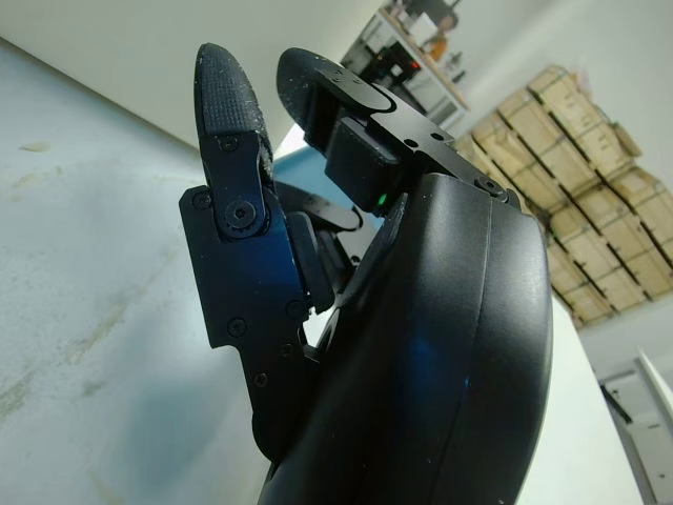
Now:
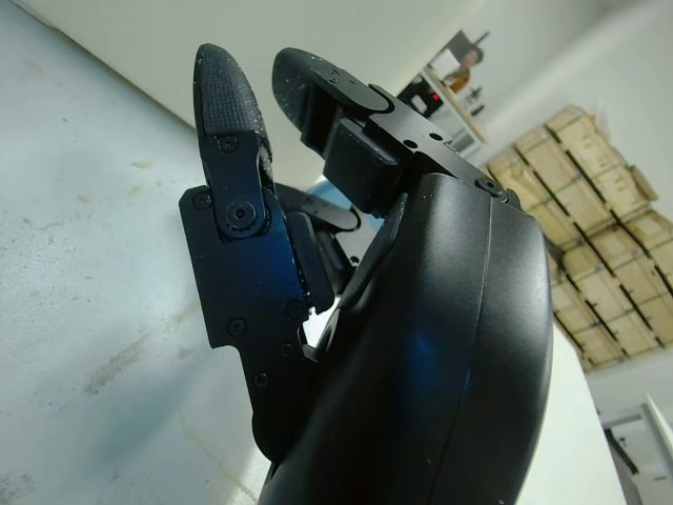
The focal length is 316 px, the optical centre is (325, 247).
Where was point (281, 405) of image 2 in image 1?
on the gripper
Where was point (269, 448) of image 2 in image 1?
on the gripper
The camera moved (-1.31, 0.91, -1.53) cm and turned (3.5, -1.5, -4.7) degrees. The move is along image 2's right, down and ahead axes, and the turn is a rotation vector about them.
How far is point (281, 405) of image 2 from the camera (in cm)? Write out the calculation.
Same point in image 1: it moves with the camera, so can't triangulate
Depth ≈ 7.1 cm
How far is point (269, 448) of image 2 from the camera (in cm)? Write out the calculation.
Same point in image 1: it moves with the camera, so can't triangulate
Depth ≈ 7.0 cm
